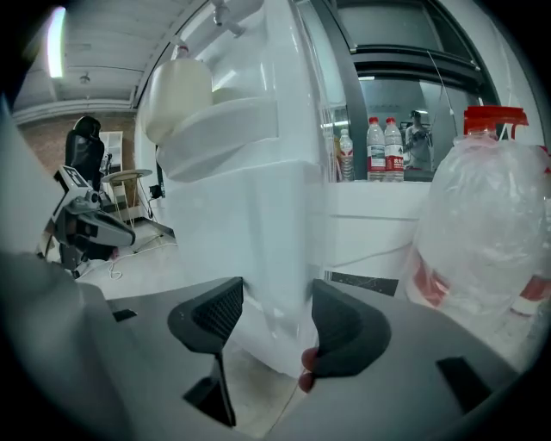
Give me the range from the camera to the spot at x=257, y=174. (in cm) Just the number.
9.0
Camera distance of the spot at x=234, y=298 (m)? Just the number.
0.078
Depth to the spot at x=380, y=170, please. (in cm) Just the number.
34.5
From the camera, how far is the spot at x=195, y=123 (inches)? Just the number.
3.6
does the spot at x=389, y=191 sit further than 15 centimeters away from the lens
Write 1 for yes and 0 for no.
1
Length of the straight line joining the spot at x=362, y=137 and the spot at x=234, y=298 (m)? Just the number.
0.650
